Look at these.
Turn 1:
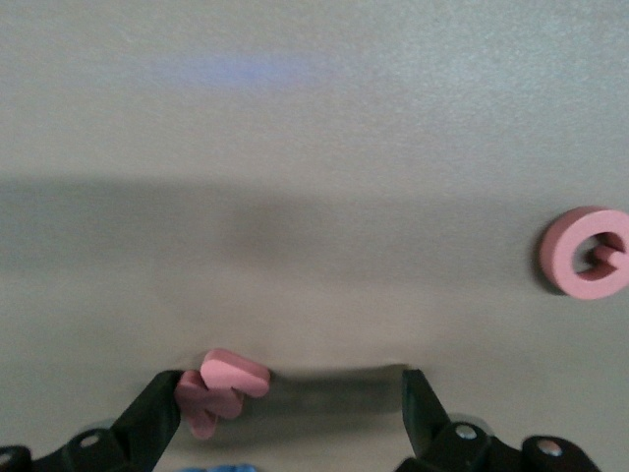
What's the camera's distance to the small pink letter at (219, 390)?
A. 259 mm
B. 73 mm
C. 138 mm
C.
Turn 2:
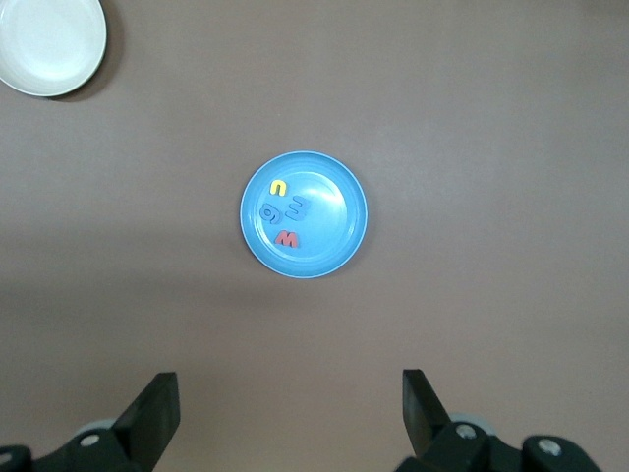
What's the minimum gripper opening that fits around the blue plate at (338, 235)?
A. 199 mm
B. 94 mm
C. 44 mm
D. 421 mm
A.
